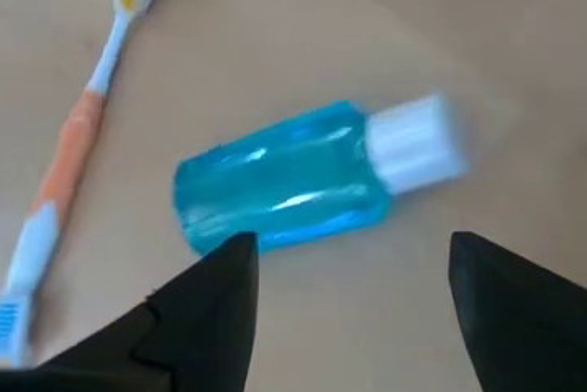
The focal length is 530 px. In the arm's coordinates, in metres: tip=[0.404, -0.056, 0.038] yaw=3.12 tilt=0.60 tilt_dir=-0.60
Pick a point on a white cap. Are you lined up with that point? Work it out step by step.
White cap: pixel (417, 158)
Where the gripper would land if it went straight down: (432, 222)
Offset right in the image ≈ 0.002 m
Offset up in the image ≈ 0.019 m
Image right, in the arm's axes = (cos(yaw), sin(yaw)) = (cos(3.12), sin(3.12)) = (-1.000, 0.022)
Image up, in the arm's axes = (-sin(yaw), cos(yaw)) = (-0.022, -1.000)
Move = offset right * image right + offset up * image up = 0.002 * (-1.000, 0.022) + 0.019 * (-0.022, -1.000) = (-0.002, -0.019) m
Target = tip + move = (0.404, -0.056) + (-0.002, -0.019) = (0.402, -0.075) m
Length of the move = sqrt((-0.002)^2 + (-0.019)^2) = 0.019 m
Lined up (within 0.02 m)? 0.019 < 0.02, so yes
